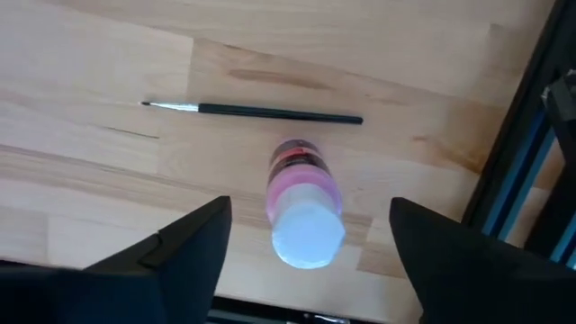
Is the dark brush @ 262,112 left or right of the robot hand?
Left
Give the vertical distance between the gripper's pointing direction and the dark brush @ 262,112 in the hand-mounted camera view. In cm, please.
Up by 1.8 cm
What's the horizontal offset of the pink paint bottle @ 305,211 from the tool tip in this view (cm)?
Left by 0.4 cm
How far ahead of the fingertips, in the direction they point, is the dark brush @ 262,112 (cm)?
Approx. 9.0 cm
